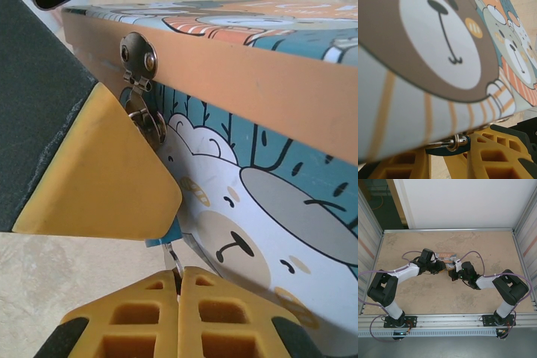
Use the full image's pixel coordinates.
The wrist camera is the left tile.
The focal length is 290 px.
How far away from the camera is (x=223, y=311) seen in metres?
0.073

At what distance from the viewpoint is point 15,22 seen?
0.196 feet

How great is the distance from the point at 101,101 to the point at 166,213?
3.8 cm

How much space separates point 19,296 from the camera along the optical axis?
0.224m

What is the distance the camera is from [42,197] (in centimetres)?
6.2

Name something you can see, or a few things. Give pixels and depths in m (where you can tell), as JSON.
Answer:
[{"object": "padlock", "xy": [166, 236], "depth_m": 0.093}, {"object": "silver key", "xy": [171, 257]}]

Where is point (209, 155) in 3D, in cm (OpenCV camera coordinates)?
(0.8, -0.6, 7.9)

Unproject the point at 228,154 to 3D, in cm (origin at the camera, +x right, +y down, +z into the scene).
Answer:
(1.2, -0.6, 7.3)

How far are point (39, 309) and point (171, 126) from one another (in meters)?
0.190

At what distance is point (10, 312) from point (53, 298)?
41mm

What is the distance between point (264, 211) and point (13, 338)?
0.219m

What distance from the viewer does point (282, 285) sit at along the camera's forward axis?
0.071m

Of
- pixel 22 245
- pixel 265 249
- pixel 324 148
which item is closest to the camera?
pixel 324 148

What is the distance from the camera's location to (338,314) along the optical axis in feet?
0.207

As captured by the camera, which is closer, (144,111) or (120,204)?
(120,204)

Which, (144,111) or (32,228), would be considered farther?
(144,111)

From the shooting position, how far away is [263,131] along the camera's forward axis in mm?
61

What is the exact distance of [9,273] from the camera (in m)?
0.243
